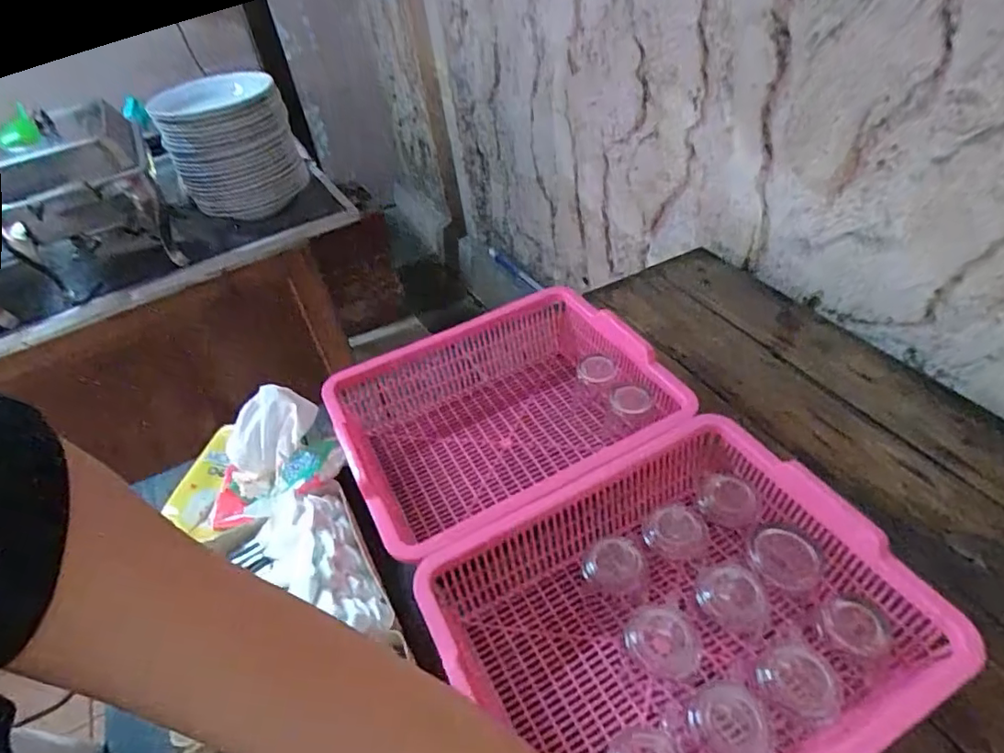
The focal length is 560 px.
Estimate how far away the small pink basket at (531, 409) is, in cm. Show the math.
Edges: (357, 486), (644, 338)
True span ≈ 42.1 cm
Span in the image = sqrt((644 - 357)^2 + (486 - 338)^2) = 323 px
Depth = focal length * true span / span in the image = 560 * 42.1 / 323 = 73.0 cm
